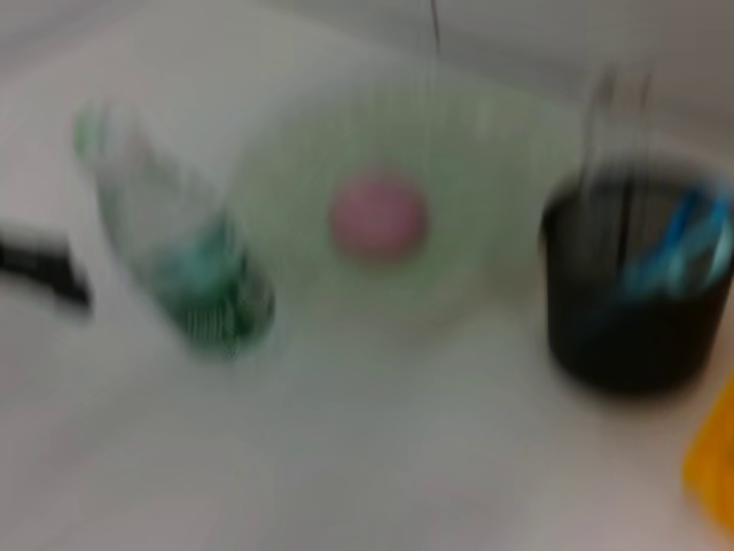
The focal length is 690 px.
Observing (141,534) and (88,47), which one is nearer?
(141,534)

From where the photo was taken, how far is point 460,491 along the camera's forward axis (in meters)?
0.34

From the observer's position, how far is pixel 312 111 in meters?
0.57

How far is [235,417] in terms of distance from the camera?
393mm

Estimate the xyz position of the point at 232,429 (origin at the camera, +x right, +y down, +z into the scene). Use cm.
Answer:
(-7.9, 8.5, 38.8)

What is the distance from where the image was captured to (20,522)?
1.235 ft

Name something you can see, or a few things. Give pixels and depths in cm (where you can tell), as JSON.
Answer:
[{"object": "pen holder", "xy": [626, 309], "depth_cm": 31.0}, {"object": "bottle", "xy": [189, 253]}]

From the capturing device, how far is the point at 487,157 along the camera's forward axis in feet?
1.60

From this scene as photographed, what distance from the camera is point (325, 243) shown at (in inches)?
18.40

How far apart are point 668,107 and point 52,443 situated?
0.47m

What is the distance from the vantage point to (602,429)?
34.5 centimetres

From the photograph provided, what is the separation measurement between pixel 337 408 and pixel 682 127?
0.31 m

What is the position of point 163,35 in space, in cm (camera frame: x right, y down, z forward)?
(-21.8, -25.1, 72.5)

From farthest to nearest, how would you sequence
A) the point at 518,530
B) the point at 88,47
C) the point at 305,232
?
1. the point at 88,47
2. the point at 305,232
3. the point at 518,530

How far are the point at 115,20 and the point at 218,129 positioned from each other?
0.28 m

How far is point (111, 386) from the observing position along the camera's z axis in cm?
42.6

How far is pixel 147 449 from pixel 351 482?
0.12 meters

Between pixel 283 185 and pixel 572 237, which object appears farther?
pixel 283 185
